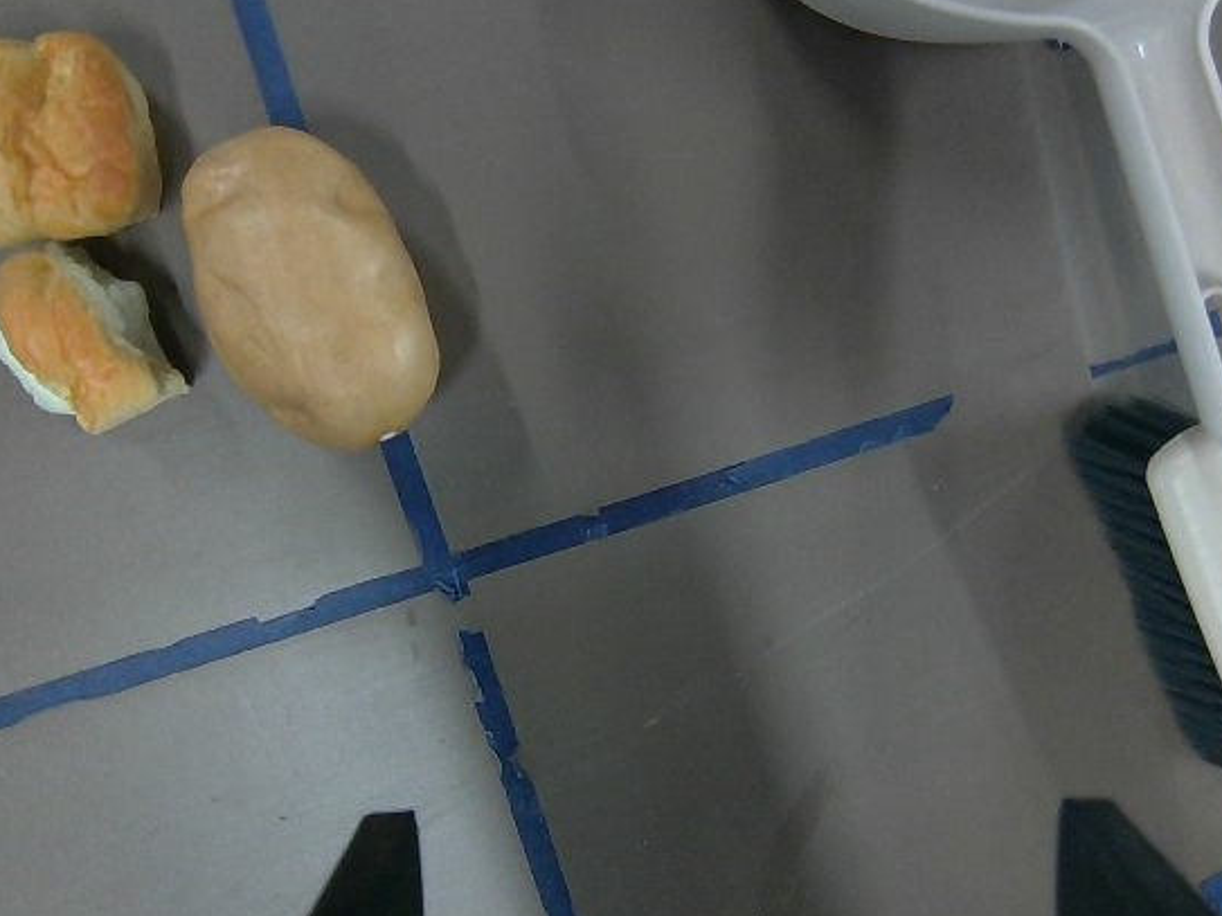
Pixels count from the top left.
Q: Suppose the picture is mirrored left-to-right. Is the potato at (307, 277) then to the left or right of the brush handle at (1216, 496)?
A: right
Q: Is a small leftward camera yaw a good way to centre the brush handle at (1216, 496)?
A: no
